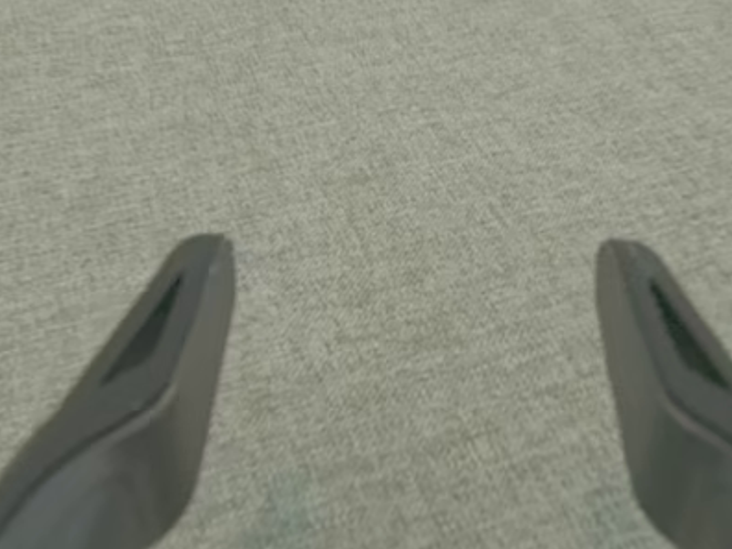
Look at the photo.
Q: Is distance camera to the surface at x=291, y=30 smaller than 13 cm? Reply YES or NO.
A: NO
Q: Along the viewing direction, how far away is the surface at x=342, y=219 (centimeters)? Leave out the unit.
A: 17.3
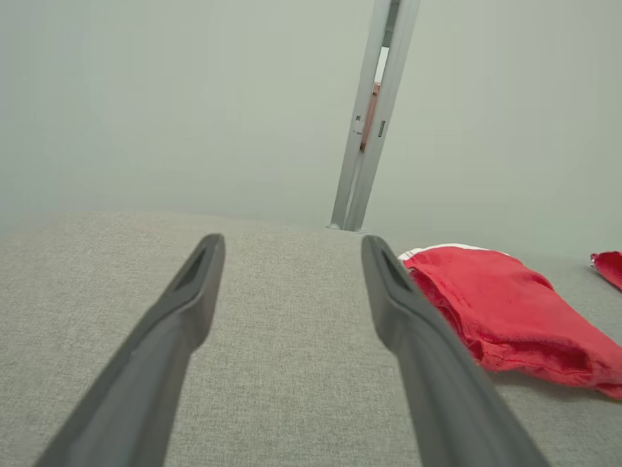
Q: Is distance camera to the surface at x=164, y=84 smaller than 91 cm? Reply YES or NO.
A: YES
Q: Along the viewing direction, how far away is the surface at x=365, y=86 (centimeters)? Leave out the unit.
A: 71.5
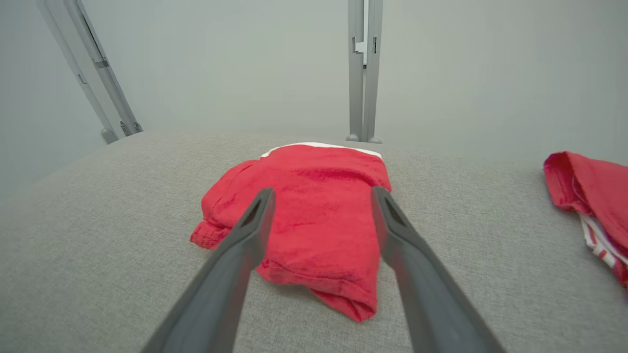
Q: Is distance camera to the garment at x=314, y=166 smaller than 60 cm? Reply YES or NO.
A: YES
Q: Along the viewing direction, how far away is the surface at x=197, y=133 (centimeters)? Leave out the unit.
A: 52.4
